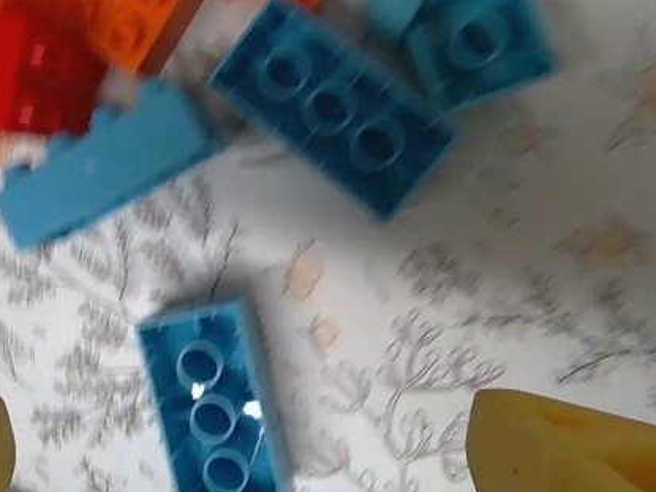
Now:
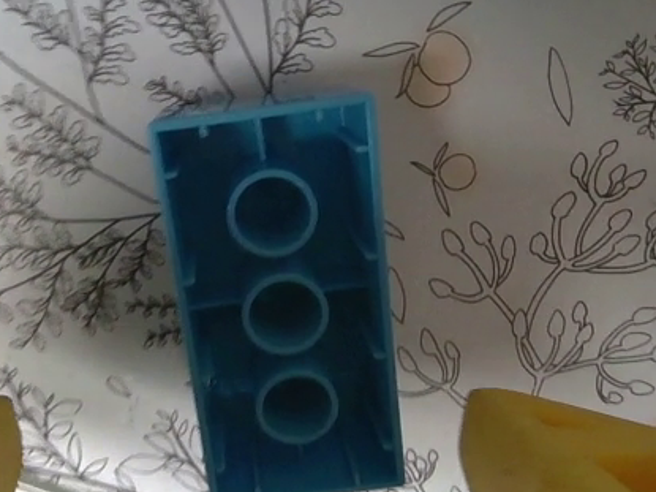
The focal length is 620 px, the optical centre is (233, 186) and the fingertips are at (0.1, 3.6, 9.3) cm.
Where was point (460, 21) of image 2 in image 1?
[311, 251]
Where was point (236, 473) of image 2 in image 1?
out of view
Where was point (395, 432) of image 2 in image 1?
[281, 489]
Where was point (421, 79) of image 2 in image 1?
[294, 284]
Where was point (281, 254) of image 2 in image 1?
[205, 389]
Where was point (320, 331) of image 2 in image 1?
[230, 430]
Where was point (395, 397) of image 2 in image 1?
[289, 471]
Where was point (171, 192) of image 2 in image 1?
[149, 360]
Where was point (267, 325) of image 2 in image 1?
[206, 428]
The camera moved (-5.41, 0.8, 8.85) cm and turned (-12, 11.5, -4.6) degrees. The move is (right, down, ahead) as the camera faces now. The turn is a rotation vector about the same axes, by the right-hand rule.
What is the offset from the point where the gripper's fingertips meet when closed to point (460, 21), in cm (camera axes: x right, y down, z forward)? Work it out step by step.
In image 1: (311, 251)
Lens distortion: small
Without the rotation = (311, 251) rotated by (12, -11.5, 4.6) degrees = (186, 121)
Disparity in x = 186 − 460 = -274 px
Pixels from centre = 186 − 233 = -47 px
Depth = (focal length × move right − pixels from centre × move ahead) ÷ disparity = (620 × (-5.41) − (-47) × 8.85) ÷ (-274) = (-3354.2 − (-415.95)) ÷ (-274) = -2938.25 ÷ (-274) = 10.7 cm
Right of the camera = (x − centre x) × depth ÷ focal length = (460 − 233) × 10.7 ÷ 620 = 3.9 cm
Down from the camera = (y − centre y) × depth ÷ focal length = (21 − 186) × 10.7 ÷ 620 = -2.8 cm
From the fingertips = (right, down, depth) − fingertips = (3.9, -2.8, 10.7) − (0.1, 3.6, 9.3) = (3.8, -6.4, 1.4) cm
Between the fingers? no
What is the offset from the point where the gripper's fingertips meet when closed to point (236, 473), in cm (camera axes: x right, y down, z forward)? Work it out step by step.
In image 1: out of view, so can't triangulate
Depth ≈ 10.2 cm
Right of the camera = (x − centre x) × depth ÷ focal length = (236 − 233) × 10.2 ÷ 620 = 0.0 cm
Down from the camera = (y − centre y) × depth ÷ focal length = (473 − 186) × 10.2 ÷ 620 = 4.7 cm
From the fingertips = (right, down, depth) − fingertips = (0.0, 4.7, 10.2) − (0.1, 3.6, 9.3) = (-0.1, 1.1, 0.9) cm
Between the fingers? maybe
